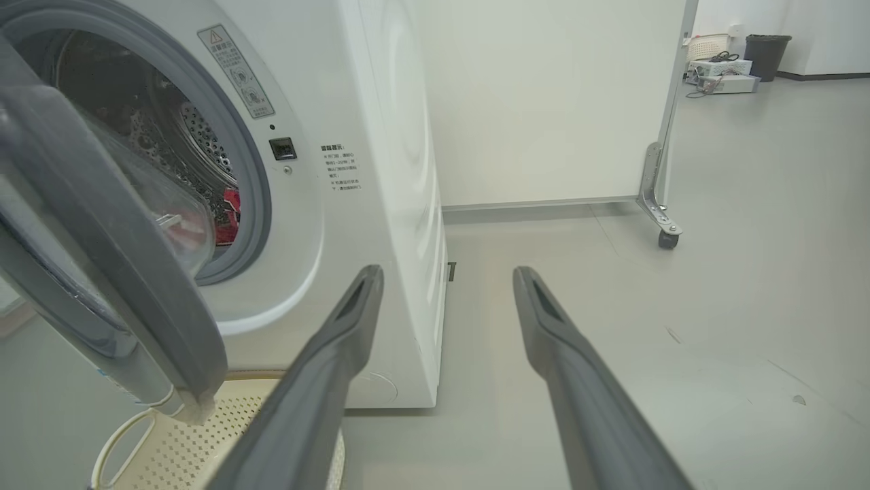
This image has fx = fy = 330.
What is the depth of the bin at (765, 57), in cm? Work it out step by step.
Physical size ≈ 26.0 cm
Endpoints: (744, 55), (781, 59)
Size in the image = √((781 − 744)² + (59 − 55)²) = 37 px
Distance = focal length × physical size ÷ size in the image = 330 × 26.0 ÷ 37 = 231.9 cm
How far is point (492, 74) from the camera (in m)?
0.794
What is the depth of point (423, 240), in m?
0.534
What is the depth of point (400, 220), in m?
0.389
